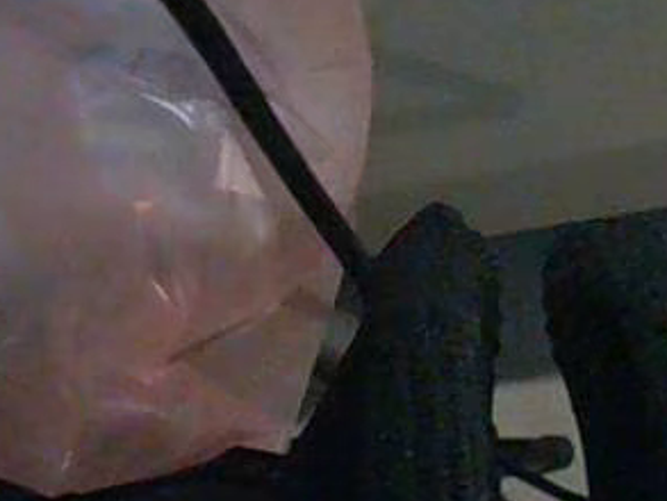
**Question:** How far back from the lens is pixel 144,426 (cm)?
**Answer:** It's about 19.5 centimetres away.

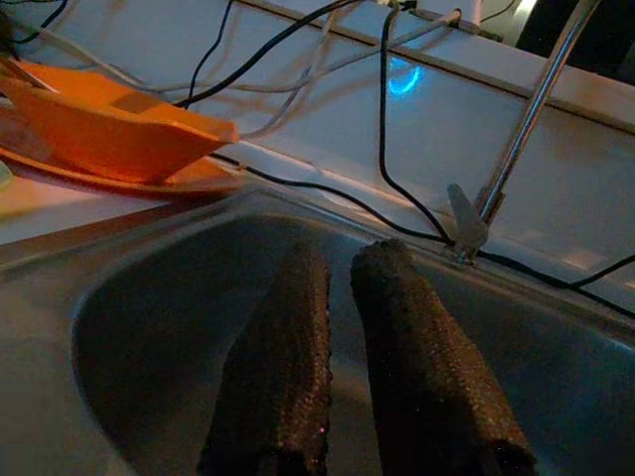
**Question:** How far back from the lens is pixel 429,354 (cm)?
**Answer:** It's about 6.3 centimetres away.

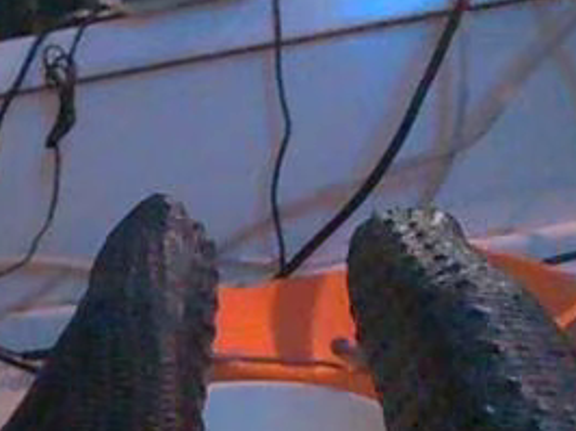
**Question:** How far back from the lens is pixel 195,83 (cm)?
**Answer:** It's about 59.6 centimetres away.

